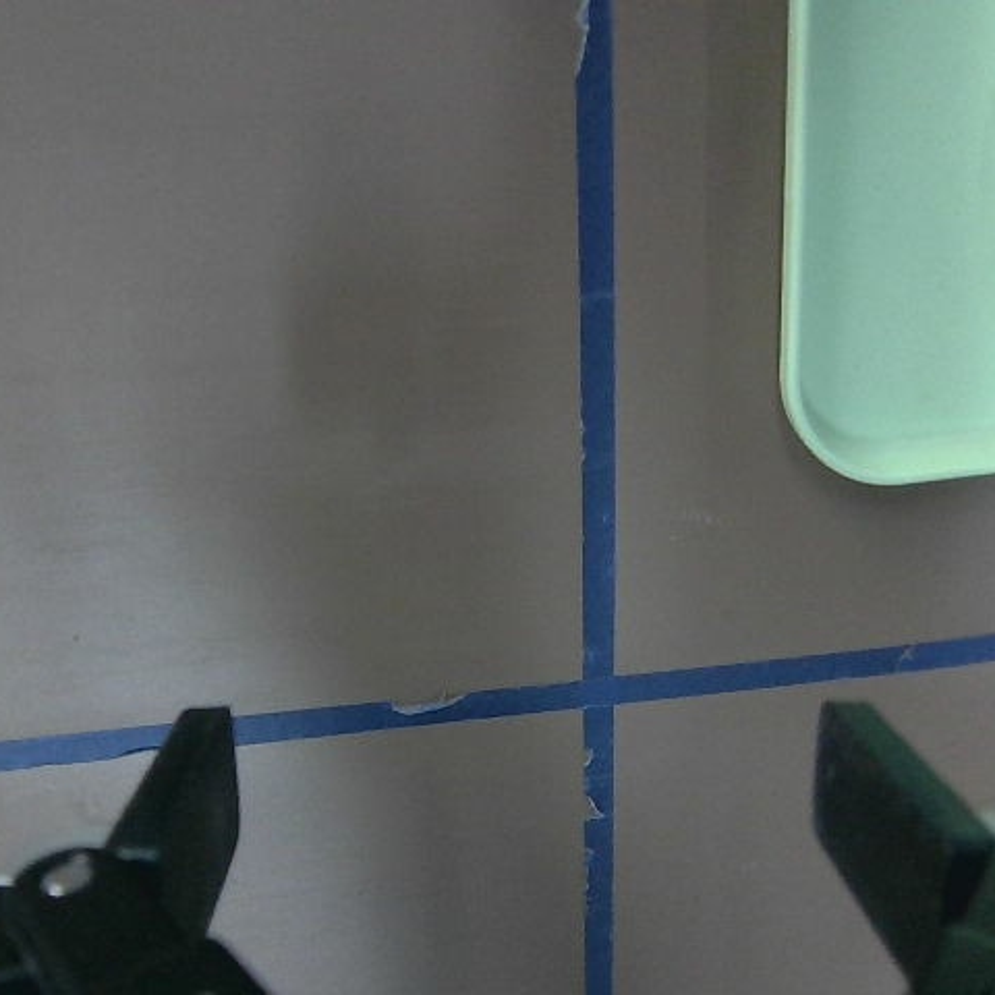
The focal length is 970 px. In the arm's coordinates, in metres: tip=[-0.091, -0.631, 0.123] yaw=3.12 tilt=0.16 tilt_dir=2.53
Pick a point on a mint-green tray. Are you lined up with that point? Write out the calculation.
Mint-green tray: pixel (942, 212)
Where the gripper would land: (448, 508)
Offset right in the picture ≈ 0.137 m
Offset up in the picture ≈ 0.078 m
Picture right, in the arm's axes = (cos(yaw), sin(yaw)) = (cos(3.12), sin(3.12)) = (-1.000, 0.022)
Picture up, in the arm's axes = (-sin(yaw), cos(yaw)) = (-0.022, -1.000)
Move = offset right * picture right + offset up * picture up = 0.137 * (-1.000, 0.022) + 0.078 * (-0.022, -1.000) = (-0.139, -0.075) m
Goal = tip + move = (-0.091, -0.631) + (-0.139, -0.075) = (-0.230, -0.706) m
Length of the move = sqrt((-0.139)^2 + (-0.075)^2) = 0.158 m
Lined up (within 0.02 m)? 0.158 >= 0.02, so no
